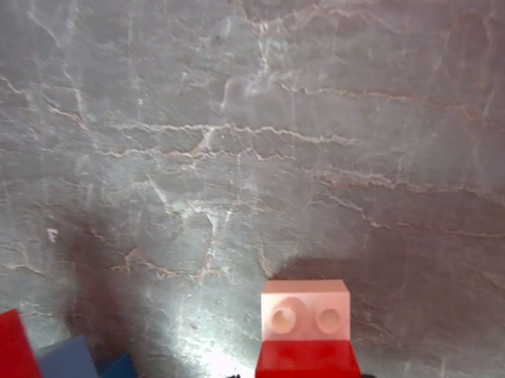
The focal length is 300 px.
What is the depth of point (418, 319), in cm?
12.6
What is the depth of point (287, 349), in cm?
9.6
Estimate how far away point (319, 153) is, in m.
0.122
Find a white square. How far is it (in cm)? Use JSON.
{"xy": [305, 307], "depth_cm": 10.2}
